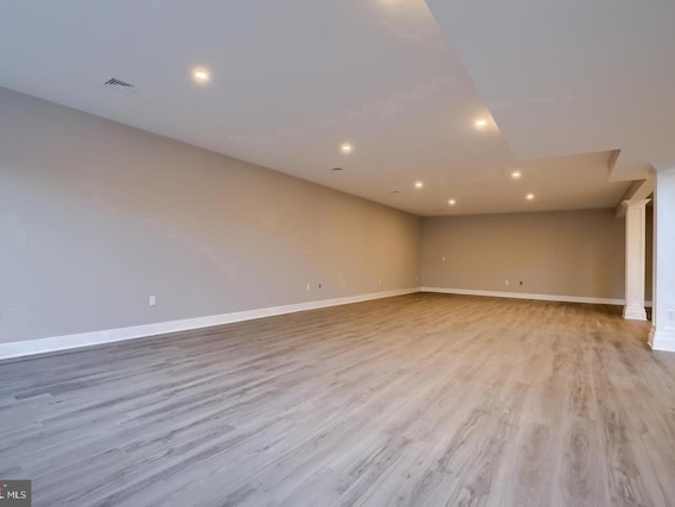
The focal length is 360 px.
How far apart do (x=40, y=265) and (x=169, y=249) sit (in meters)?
1.42

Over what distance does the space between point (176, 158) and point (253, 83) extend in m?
2.25

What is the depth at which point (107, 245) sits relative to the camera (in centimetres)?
425

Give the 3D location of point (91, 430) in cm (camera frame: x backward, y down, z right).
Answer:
(-214, 107, -149)

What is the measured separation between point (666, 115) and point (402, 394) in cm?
325

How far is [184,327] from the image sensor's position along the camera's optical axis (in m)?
5.03

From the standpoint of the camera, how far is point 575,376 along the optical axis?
3.47 metres

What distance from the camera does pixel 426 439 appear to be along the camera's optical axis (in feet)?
7.08

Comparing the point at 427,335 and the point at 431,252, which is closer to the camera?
the point at 427,335

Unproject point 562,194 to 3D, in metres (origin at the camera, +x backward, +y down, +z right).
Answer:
(-8.01, -1.30, 4.94)

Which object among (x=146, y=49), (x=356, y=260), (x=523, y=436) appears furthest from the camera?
(x=356, y=260)

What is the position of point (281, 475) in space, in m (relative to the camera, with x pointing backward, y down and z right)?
(-1.75, 1.09, -0.27)

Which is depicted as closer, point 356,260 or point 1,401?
point 1,401

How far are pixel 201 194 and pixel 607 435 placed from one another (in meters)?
5.17

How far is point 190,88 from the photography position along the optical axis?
3.40 meters

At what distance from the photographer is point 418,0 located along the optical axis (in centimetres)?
218

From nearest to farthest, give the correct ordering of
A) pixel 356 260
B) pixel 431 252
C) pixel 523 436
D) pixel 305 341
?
pixel 523 436, pixel 305 341, pixel 356 260, pixel 431 252

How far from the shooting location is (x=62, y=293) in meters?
3.88

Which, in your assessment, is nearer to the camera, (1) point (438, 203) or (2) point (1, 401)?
(2) point (1, 401)

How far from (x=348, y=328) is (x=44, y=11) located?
15.6 feet

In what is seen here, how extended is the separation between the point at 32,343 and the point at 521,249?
1143cm

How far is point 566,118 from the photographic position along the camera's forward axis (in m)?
3.25

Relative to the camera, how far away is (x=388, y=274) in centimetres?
1040
